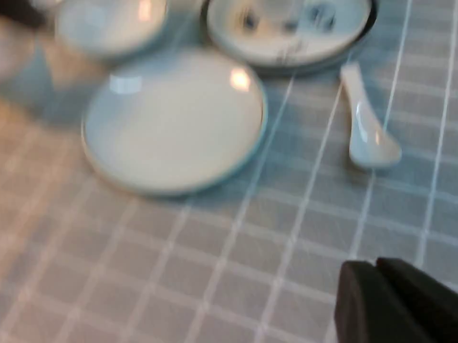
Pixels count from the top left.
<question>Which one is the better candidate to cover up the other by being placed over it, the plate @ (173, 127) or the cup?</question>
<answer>the plate</answer>
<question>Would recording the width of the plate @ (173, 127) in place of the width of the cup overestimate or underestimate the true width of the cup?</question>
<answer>overestimate</answer>
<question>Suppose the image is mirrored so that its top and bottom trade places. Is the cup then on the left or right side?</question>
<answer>left</answer>
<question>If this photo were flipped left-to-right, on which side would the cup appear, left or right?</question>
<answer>right</answer>
